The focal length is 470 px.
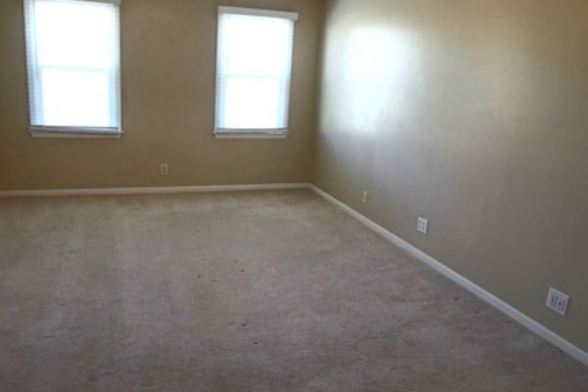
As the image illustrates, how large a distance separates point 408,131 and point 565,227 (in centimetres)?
158

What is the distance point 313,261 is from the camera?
372 cm

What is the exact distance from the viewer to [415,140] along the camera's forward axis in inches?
156

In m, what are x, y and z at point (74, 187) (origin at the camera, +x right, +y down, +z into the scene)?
(-2.43, -0.09, 5.01)

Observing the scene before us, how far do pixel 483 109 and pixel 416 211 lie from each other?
1062mm

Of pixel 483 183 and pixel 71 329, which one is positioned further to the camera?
pixel 483 183

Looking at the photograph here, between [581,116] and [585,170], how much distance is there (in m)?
0.29

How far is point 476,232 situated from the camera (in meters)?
3.37

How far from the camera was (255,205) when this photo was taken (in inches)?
201

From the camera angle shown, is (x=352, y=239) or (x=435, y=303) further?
(x=352, y=239)

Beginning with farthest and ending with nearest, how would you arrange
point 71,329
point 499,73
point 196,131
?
point 196,131 > point 499,73 > point 71,329

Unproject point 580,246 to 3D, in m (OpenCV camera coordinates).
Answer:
(1.55, 0.27, 2.66)

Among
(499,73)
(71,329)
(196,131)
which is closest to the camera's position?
(71,329)

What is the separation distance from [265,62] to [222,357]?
3.79 meters

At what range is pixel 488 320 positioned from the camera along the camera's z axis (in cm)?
303

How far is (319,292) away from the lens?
3.21 meters

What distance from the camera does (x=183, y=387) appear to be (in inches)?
85.3

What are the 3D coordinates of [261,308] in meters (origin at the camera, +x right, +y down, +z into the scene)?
(-0.21, 0.70, 2.94)

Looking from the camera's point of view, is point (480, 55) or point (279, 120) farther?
point (279, 120)

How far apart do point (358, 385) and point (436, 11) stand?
280 centimetres

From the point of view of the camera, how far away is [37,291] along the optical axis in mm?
2924

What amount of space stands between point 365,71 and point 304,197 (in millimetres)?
1693

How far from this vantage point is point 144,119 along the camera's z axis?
16.6ft
